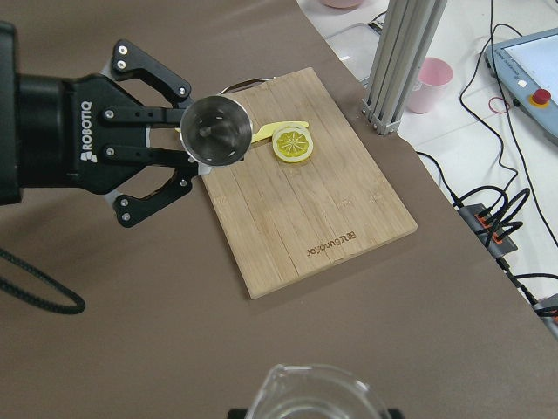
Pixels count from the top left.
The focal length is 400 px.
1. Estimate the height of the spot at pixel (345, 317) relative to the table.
Its height is 0.000m.
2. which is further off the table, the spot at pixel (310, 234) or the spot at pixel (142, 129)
It's the spot at pixel (142, 129).
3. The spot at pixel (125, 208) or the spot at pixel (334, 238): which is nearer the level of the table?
It's the spot at pixel (334, 238).
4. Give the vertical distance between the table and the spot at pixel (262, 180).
It's 0.016m up.
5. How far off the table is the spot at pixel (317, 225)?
It's 0.016m up.
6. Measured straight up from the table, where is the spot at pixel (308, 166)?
It's 0.016m up.
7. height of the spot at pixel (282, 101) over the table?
It's 0.016m up.
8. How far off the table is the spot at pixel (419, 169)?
It's 0.000m up.
